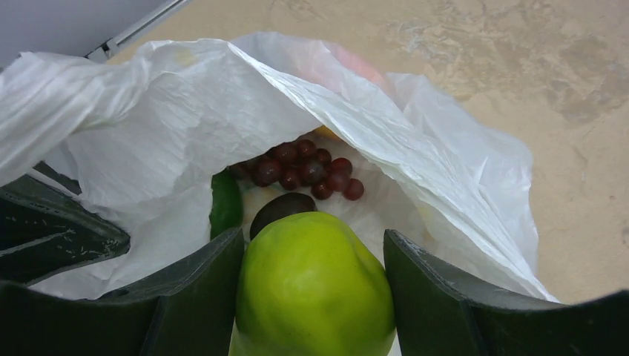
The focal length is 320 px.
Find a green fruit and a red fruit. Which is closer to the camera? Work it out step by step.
Green fruit: at (315, 300), depth ≈ 10.1 cm
Red fruit: at (354, 190), depth ≈ 28.4 cm
Depths: 10.1 < 28.4
Closer: green fruit
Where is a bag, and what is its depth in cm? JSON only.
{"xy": [145, 122], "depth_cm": 13.8}
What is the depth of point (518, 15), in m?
0.323
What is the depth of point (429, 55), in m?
0.326
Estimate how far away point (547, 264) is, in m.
0.265
